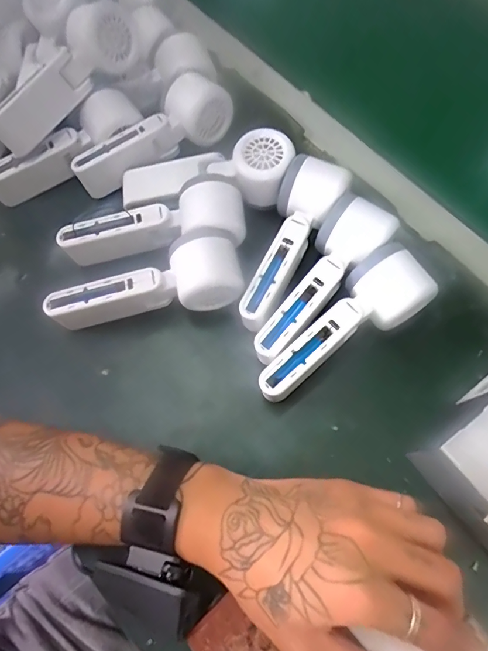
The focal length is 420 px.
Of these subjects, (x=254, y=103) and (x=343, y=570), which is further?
(x=254, y=103)

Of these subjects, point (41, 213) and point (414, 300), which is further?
point (41, 213)

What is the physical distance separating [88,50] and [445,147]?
48.08 inches

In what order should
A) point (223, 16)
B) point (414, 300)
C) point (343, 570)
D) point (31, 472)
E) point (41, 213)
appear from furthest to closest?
point (223, 16)
point (41, 213)
point (414, 300)
point (31, 472)
point (343, 570)

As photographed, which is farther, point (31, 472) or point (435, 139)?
point (435, 139)

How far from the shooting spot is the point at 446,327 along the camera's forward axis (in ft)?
1.212

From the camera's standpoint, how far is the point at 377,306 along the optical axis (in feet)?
1.122

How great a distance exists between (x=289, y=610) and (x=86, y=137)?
0.423 m

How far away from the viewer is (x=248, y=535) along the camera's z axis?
0.798ft

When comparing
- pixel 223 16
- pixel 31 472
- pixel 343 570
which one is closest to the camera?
pixel 343 570

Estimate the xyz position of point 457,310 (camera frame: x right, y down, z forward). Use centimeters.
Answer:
(19.0, -1.3, 37.4)

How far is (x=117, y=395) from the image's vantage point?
0.365 metres

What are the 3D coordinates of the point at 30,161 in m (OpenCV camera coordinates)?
(-0.200, -0.153, 0.394)

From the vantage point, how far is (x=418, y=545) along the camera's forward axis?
234 mm

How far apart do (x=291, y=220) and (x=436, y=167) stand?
1206mm

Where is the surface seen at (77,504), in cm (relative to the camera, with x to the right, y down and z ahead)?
(-10.7, 11.5, 27.0)

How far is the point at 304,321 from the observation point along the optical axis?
1.111 ft

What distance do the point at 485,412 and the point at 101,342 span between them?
1.009ft

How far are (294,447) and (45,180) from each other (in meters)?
0.352

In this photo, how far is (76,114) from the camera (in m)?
0.403

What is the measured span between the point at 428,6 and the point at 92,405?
122.0cm

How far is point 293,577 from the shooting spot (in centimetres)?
22.3

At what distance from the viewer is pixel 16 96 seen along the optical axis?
0.361 meters
